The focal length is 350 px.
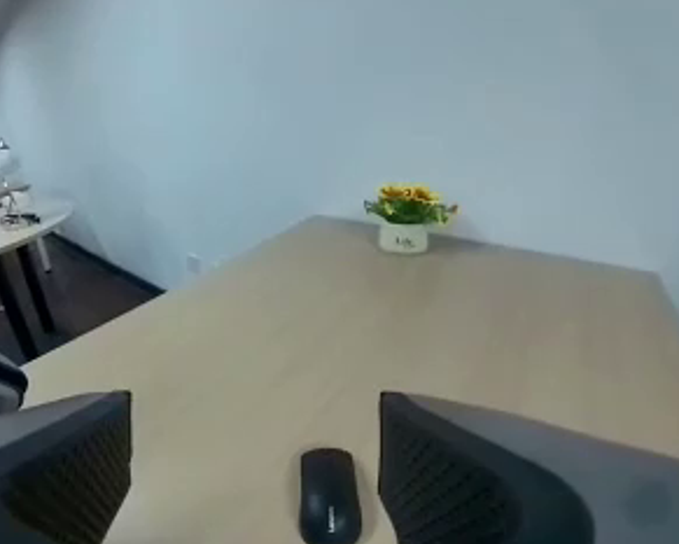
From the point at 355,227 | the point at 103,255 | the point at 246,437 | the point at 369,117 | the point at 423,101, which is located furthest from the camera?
the point at 103,255

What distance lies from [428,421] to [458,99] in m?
0.97

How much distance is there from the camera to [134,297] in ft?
6.56

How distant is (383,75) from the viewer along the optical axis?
36.15 inches

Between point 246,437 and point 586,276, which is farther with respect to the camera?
point 586,276

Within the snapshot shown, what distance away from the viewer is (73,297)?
6.442ft

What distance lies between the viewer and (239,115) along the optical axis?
119.4 centimetres

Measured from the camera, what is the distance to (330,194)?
1.15 meters

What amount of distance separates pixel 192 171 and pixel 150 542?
1.43 meters

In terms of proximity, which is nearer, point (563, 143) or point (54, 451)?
point (54, 451)

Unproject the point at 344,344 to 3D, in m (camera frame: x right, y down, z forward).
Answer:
(0.009, 0.122, 0.600)

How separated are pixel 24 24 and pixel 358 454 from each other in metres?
3.72

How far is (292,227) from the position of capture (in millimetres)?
1103

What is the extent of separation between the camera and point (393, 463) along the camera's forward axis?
87mm

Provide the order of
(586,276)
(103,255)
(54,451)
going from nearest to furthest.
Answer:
(54,451), (586,276), (103,255)

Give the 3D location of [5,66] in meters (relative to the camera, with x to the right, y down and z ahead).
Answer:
(-3.340, -2.072, 2.204)

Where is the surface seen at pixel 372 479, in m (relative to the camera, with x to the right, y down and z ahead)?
(0.043, 0.233, 0.381)

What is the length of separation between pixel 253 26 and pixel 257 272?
87.1 cm

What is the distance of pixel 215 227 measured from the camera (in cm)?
148.2

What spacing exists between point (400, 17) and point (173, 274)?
5.322 ft

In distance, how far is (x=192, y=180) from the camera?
56.78 inches

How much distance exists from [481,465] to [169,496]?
0.41m

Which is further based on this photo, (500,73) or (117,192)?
(117,192)
